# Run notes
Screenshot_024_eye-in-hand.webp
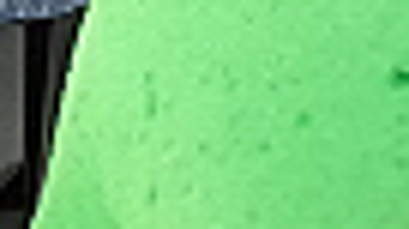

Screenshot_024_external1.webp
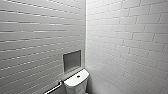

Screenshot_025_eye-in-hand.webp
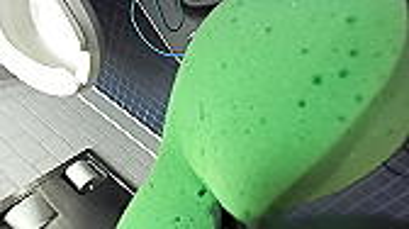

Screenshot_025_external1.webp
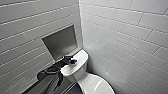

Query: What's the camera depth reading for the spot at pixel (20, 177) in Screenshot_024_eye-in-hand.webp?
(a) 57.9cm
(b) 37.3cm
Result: a
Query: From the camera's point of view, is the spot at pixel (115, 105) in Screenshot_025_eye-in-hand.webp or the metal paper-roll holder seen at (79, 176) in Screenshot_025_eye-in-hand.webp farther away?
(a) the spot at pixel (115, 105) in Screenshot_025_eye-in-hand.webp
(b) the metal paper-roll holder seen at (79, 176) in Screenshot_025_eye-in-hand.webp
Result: a
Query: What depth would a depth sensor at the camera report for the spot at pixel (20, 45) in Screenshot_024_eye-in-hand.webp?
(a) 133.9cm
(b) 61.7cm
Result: b
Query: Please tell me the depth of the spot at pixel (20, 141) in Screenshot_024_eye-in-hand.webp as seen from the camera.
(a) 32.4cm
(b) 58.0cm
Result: b
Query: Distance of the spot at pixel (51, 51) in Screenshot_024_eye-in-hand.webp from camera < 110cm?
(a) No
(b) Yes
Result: b
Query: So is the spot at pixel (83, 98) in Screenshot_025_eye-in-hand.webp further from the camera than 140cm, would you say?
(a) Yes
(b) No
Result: b
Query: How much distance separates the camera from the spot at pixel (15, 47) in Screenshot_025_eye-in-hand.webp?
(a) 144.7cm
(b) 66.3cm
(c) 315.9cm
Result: b
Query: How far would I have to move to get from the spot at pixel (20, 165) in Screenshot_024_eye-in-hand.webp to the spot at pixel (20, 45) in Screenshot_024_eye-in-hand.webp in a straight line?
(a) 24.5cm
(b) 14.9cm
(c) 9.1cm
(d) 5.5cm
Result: b
